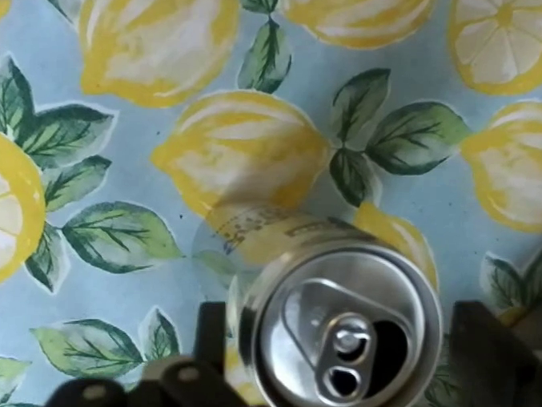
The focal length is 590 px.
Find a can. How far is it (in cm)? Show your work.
Position in the image: (332, 300)
Endpoints: (239, 350), (406, 258)
Span in the image = sqrt((406 - 239)**2 + (350 - 258)**2) = 191 px
Real span ~ 5.2 cm
Depth = focal length * real span / span in the image = 590 * 5.2 / 191 = 16.1 cm
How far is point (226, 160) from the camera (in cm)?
29.7
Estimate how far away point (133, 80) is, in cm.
28.3
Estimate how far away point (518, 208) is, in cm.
32.8
